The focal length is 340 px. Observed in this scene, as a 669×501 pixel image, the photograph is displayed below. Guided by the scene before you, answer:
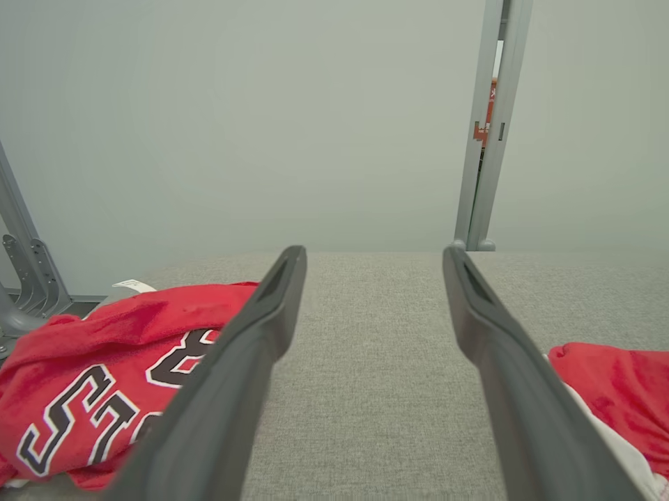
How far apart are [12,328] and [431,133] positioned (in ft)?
3.232

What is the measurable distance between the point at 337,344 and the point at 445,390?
9.7 centimetres

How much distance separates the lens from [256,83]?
631mm

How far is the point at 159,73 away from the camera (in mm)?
636

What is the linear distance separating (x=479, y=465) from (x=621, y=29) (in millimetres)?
746

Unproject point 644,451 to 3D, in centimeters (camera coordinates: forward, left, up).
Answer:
(16.9, -17.0, -11.2)

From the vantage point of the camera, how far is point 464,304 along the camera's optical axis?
0.273 ft

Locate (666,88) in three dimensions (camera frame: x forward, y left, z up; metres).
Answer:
(0.563, -0.629, 0.308)

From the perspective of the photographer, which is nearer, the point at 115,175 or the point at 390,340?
the point at 390,340

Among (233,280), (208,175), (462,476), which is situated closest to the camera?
(462,476)

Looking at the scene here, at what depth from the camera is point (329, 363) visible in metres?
0.284

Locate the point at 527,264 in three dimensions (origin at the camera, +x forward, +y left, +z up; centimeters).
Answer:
(41.4, -24.7, -1.7)

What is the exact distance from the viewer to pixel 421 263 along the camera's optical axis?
1.414ft

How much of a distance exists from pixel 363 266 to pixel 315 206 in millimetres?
343

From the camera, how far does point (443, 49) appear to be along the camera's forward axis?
0.576 meters

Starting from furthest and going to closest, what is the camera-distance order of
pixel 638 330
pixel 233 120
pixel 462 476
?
1. pixel 233 120
2. pixel 638 330
3. pixel 462 476

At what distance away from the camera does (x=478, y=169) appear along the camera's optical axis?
2.215 ft

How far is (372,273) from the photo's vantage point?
1.338 feet

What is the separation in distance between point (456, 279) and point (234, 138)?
2.218 feet

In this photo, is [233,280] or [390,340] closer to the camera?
[390,340]

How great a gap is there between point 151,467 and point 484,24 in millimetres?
717

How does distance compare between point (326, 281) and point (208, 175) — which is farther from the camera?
point (208, 175)

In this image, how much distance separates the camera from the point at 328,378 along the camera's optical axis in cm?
27.2
